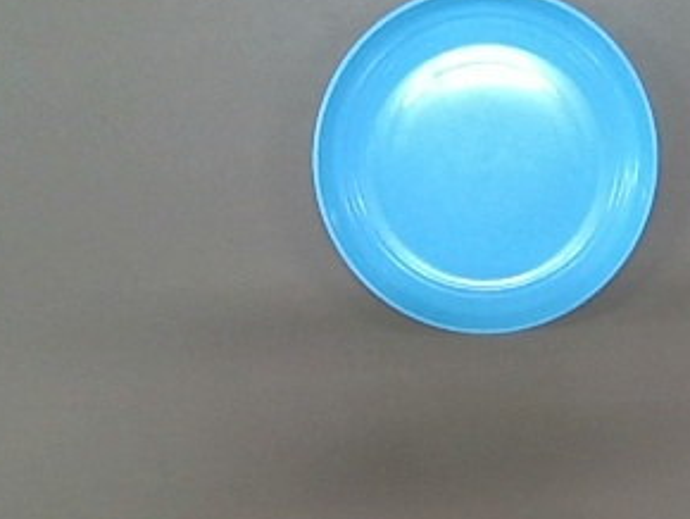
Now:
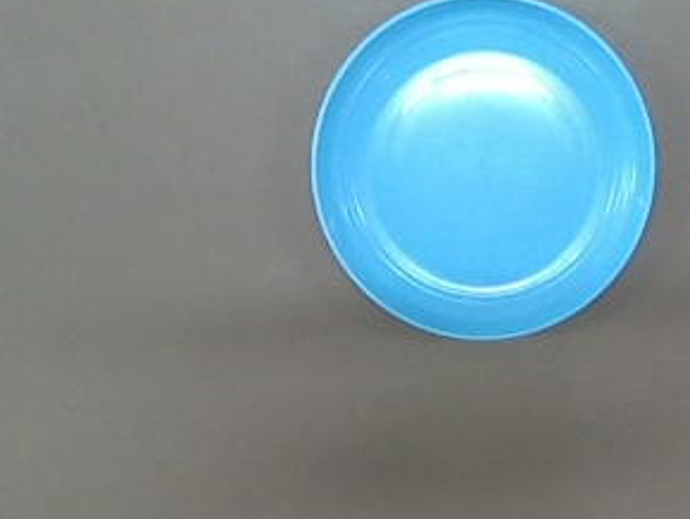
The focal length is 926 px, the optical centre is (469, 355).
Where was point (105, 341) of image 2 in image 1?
[105, 335]
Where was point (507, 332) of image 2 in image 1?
[510, 326]
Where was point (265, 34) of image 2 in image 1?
[267, 27]
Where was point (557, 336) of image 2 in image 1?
[560, 331]
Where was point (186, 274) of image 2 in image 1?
[187, 268]
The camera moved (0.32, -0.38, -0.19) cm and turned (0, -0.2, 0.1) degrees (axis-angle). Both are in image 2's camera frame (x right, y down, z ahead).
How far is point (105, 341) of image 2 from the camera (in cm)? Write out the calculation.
In image 1: (105, 335)
Lens distortion: small
Without the rotation = (105, 335) rotated by (0, 0.2, -0.1) degrees = (109, 336)
Shift in y = 336 - 341 = -5 px, too small to triangulate
Depth ~ 57.5 cm
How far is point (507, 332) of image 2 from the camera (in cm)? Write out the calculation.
In image 1: (510, 326)
Lens distortion: small
Without the rotation = (510, 326) rotated by (0, 0.2, -0.1) degrees = (513, 326)
Shift in x = 513 - 507 = 6 px, too small to triangulate
Depth ~ 55.3 cm
